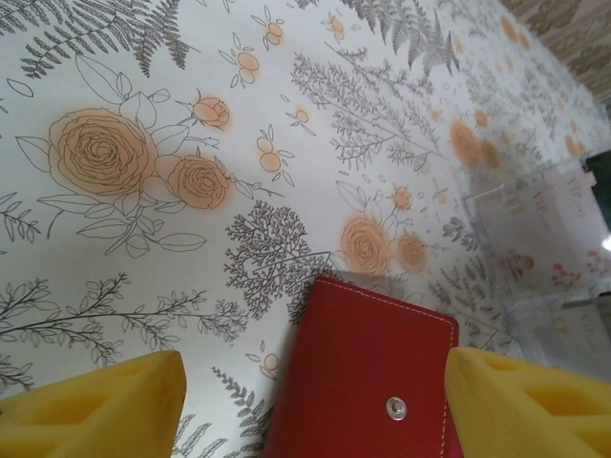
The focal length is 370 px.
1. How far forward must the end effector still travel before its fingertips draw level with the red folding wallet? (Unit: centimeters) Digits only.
6.0
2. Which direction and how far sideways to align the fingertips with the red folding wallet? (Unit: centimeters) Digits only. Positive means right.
+2.6
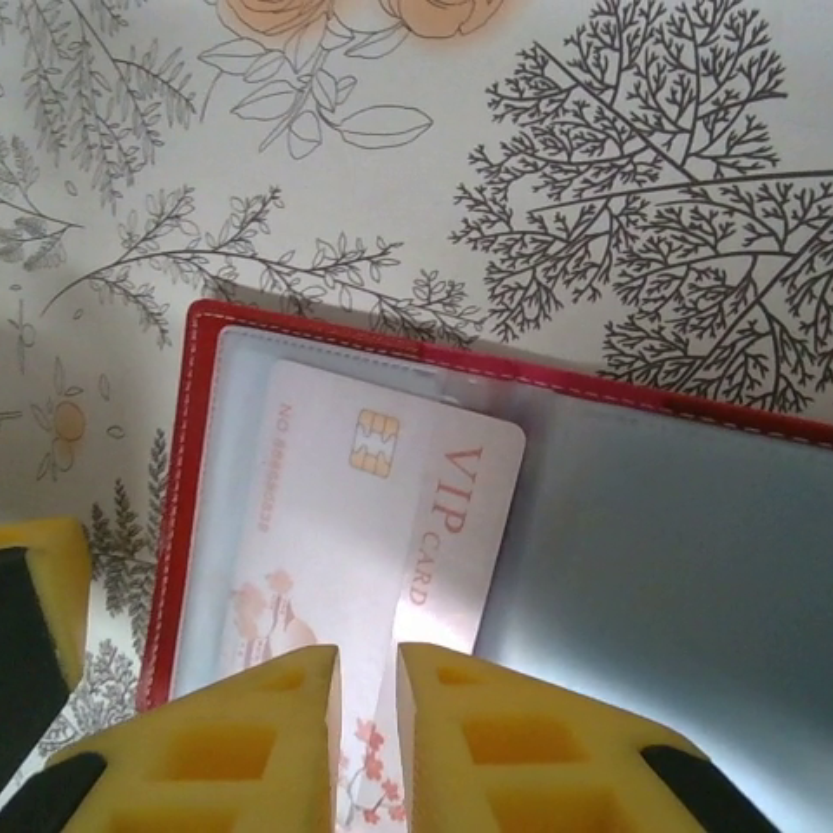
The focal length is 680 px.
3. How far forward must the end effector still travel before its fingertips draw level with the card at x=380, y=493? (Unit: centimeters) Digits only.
4.4
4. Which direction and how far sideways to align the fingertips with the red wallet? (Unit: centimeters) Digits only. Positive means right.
+5.1
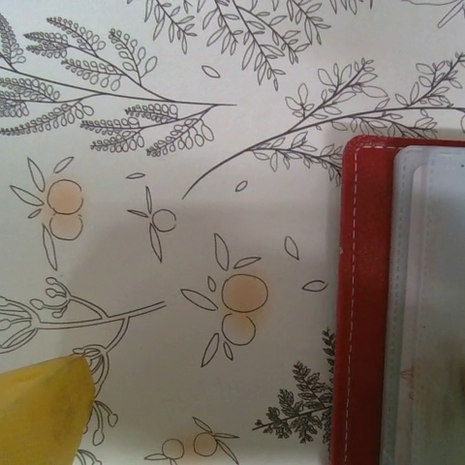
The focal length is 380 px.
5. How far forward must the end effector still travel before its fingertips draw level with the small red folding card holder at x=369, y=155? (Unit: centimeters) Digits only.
2.6
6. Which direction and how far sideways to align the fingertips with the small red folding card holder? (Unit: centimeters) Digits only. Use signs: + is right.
+2.3
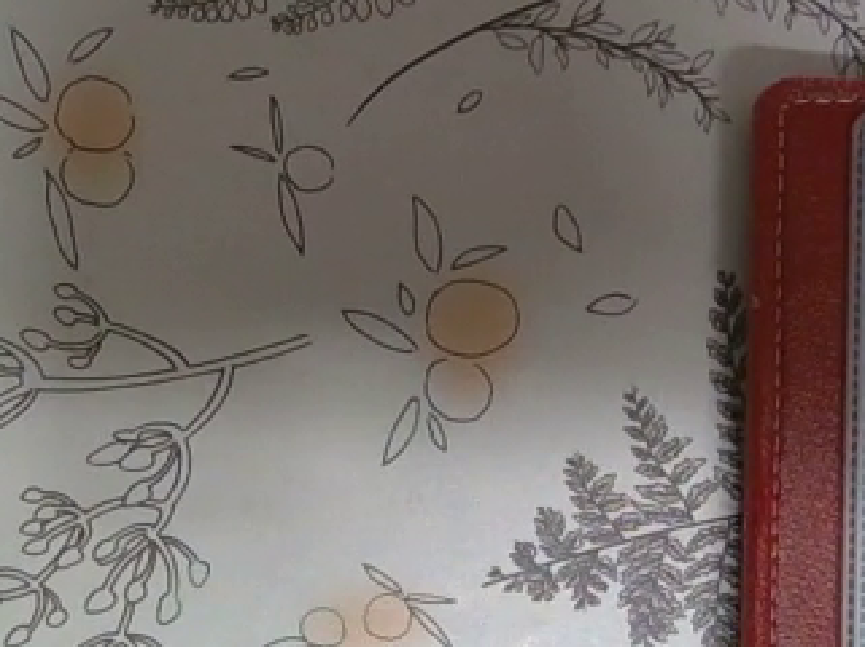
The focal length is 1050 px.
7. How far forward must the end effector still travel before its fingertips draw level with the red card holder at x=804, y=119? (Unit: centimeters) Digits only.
6.4
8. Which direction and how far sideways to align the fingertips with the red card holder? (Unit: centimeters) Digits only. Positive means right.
+4.6
